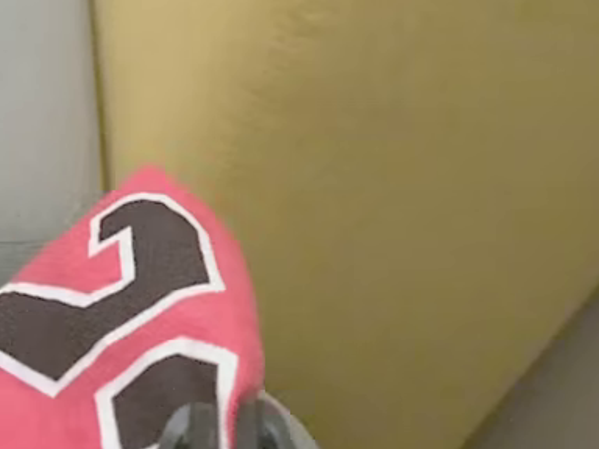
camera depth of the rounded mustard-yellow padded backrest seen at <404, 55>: 41 cm
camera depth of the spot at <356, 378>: 51 cm
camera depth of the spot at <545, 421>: 58 cm
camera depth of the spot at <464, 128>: 43 cm
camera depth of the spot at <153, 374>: 13 cm
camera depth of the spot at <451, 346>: 52 cm
